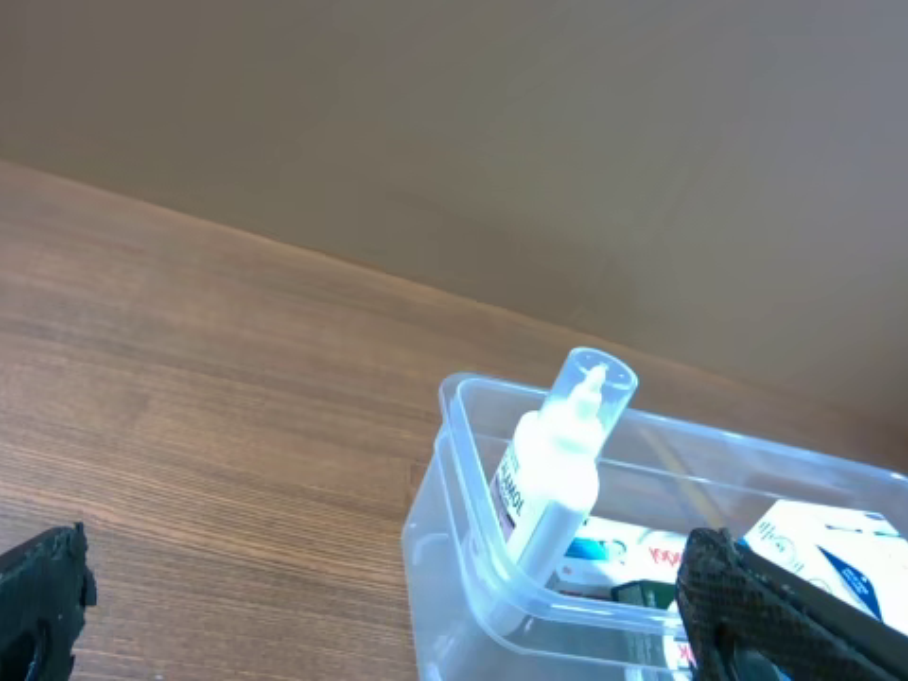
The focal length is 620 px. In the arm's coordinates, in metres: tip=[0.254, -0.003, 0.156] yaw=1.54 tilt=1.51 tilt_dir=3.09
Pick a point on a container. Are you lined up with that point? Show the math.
Container: pixel (691, 475)
Where the gripper would land if it went straight down: below the image
Error right in the image ~ 0.219 m
Error up in the image ~ 0.201 m
Image right, in the arm's axes = (cos(yaw), sin(yaw)) = (cos(1.54), sin(1.54)) = (0.031, 1.000)
Image up, in the arm's axes = (-sin(yaw), cos(yaw)) = (-1.000, 0.031)
Move = error right * image right + error up * image up = 0.219 * (0.031, 1.000) + 0.201 * (-1.000, 0.031) = (-0.194, 0.225) m
Target = tip + move = (0.254, -0.003) + (-0.194, 0.225) = (0.060, 0.222) m
Length of the move = sqrt((-0.194)**2 + 0.225**2) = 0.297 m
Lined up (within 0.02 m)? 0.297 >= 0.02, so no
